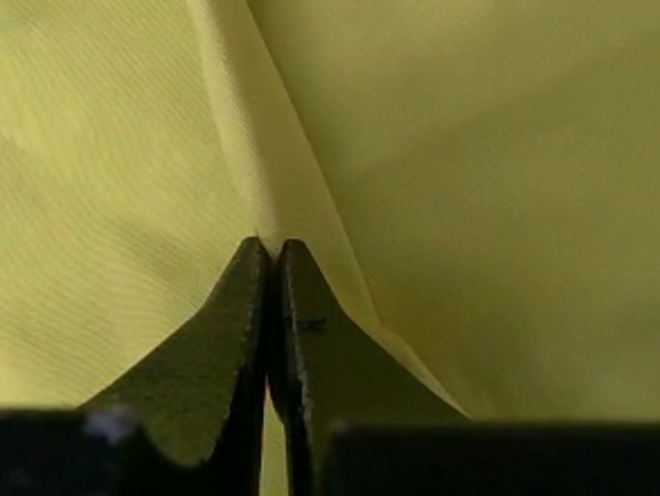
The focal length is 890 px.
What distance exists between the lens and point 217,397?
8.4 centimetres

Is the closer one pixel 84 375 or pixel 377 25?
pixel 377 25

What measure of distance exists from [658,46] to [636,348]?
1.94 inches

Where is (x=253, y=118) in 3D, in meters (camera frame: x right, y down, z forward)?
(-0.013, -0.023, 0.153)

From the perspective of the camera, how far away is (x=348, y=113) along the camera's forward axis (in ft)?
0.489

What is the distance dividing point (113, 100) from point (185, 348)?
76mm

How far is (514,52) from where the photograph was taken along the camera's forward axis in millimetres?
140

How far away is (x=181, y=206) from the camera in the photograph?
0.163 m

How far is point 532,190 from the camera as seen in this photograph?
146mm

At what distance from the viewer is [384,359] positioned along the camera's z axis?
0.315 ft

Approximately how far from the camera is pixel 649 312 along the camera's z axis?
0.483 feet

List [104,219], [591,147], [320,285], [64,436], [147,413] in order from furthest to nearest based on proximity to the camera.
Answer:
[104,219] > [591,147] > [320,285] > [147,413] > [64,436]

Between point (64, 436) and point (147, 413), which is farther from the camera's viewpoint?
point (147, 413)

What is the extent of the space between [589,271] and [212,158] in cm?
6.8

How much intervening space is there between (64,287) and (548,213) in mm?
91

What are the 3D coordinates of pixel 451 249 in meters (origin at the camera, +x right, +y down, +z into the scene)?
(0.021, 0.000, 0.153)

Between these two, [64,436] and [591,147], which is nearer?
[64,436]

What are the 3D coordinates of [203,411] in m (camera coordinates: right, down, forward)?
(-0.011, 0.014, 0.080)

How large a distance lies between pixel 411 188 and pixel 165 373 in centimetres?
7.1

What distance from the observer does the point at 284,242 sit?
146mm

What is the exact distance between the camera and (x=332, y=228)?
0.159m

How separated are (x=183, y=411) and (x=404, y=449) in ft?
0.161

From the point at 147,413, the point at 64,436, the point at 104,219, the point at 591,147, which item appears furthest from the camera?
the point at 104,219
